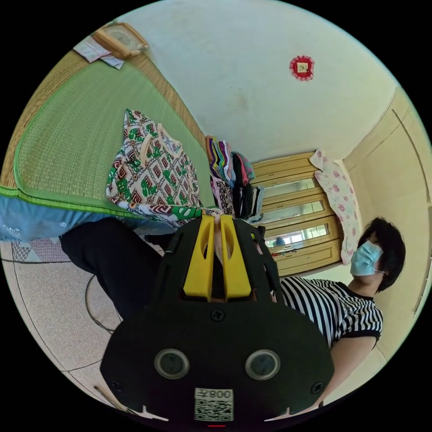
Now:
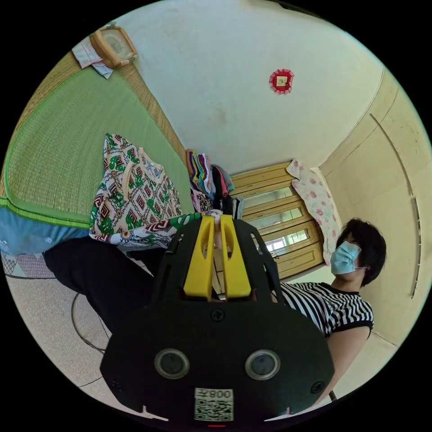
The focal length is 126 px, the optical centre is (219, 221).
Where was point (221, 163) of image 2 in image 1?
[242, 150]
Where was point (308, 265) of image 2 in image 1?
[325, 262]
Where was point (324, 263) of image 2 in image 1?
[341, 262]
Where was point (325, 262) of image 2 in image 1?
[342, 260]
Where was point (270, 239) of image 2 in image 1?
[289, 231]
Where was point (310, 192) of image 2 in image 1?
[333, 186]
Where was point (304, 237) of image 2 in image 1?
[324, 233]
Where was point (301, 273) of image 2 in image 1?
[317, 269]
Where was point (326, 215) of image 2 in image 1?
[348, 211]
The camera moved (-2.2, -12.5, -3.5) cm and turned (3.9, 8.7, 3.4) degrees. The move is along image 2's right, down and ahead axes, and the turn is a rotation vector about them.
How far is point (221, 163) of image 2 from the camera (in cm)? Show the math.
In image 1: (242, 150)
Lens distortion: too large to triangulate
Depth by eye: about 334.8 cm
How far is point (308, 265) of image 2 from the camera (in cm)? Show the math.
In image 1: (325, 262)
Lens distortion: too large to triangulate
Depth by eye: about 317.9 cm
